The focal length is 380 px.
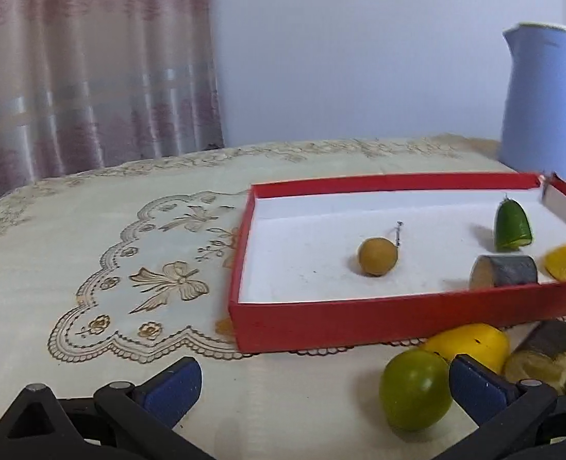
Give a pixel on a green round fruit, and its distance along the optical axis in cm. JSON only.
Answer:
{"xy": [413, 389], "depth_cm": 13.7}

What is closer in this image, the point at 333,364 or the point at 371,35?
the point at 333,364

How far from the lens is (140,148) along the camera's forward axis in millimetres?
1125

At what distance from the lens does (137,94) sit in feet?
3.515

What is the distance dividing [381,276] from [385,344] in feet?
0.223

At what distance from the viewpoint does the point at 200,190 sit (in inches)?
18.54

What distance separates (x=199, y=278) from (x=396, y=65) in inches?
43.61

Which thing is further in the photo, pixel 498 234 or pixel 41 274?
pixel 41 274

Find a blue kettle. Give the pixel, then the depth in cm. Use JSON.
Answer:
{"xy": [554, 102], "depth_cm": 41.9}

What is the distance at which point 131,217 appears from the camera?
41.8 centimetres

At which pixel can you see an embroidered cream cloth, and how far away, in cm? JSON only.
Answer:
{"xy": [98, 260], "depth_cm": 32.7}

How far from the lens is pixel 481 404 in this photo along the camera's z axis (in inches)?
3.65

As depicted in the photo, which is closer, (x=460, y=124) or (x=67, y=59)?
(x=67, y=59)

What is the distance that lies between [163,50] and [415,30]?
805 mm

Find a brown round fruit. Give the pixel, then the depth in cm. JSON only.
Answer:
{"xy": [377, 257], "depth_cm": 25.1}

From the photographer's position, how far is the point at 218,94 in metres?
1.348

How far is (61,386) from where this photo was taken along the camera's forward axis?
18.7 cm

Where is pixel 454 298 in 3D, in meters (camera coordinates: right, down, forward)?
(0.088, 0.035, 0.183)

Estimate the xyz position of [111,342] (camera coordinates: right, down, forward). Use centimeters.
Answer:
(-11.2, 6.9, 22.3)

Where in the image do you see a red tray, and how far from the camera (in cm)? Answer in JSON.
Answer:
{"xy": [381, 319], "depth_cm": 19.1}

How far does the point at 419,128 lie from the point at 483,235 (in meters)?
0.994

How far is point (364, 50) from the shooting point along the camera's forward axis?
113.9 centimetres
